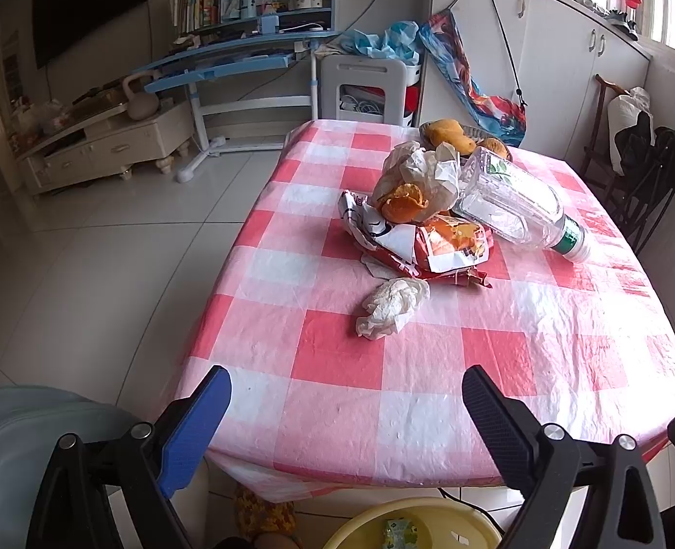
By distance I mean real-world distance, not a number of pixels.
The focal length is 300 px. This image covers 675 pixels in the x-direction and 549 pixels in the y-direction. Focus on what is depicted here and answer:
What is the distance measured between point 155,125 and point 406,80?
43.19 inches

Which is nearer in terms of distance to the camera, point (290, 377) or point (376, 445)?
point (376, 445)

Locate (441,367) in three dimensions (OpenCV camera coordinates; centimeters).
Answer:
(6.8, 6.1, 18.1)

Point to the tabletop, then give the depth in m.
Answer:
(442, 373), 0.178 m

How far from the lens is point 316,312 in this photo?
0.692 ft

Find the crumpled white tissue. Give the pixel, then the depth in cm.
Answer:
[392,306], 19.6 cm

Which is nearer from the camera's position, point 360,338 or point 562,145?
point 360,338

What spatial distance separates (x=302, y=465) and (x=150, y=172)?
1662 millimetres

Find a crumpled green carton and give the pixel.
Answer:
(398, 548)

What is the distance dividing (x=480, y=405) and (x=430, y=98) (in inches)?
50.68

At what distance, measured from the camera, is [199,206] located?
1.059 m

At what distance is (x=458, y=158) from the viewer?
0.228 meters

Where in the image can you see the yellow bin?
(341, 543)

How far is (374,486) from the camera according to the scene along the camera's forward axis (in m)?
0.143

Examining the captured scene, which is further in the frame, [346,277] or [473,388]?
[346,277]

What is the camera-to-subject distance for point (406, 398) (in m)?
0.167

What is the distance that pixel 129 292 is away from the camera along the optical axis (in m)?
0.774

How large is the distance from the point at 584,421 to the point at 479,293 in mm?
139

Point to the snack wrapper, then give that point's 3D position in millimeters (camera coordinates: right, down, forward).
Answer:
(424, 249), at (66, -19, 218)

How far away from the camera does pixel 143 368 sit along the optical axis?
61.0cm

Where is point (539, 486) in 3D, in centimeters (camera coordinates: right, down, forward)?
(4.6, 4.8, 4.4)

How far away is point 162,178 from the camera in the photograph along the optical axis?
48.93 inches
